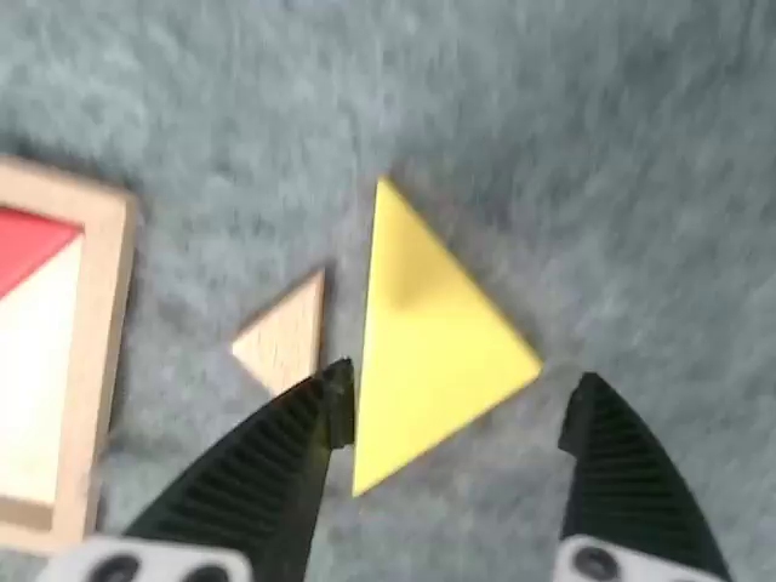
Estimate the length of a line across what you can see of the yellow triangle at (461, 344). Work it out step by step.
True size ≈ 4.6 cm
Edge pixels: (365, 337), (532, 350)
Size in the image = √((532 − 365)² + (350 − 337)²) = 168 px
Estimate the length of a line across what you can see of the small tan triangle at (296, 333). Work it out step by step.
True size ≈ 1.9 cm
Edge pixels: (274, 306), (317, 360)
Size in the image = √((317 − 274)² + (360 − 306)²) = 69 px
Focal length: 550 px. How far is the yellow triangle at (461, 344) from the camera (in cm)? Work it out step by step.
Depth = focal length × true size / size in the image = 550 × 4.6 / 168 = 15.1 cm
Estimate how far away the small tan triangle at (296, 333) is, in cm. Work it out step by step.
Depth = focal length × true size / size in the image = 550 × 1.9 / 69 = 15.1 cm
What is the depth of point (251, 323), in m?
0.15
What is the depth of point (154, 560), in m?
0.07
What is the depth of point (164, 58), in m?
0.13
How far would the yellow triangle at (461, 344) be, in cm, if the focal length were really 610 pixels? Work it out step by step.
Depth = focal length × true size / size in the image = 610 × 4.6 / 168 = 16.7 cm
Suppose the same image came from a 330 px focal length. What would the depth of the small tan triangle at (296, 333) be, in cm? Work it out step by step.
Depth = focal length × true size / size in the image = 330 × 1.9 / 69 = 9.1 cm
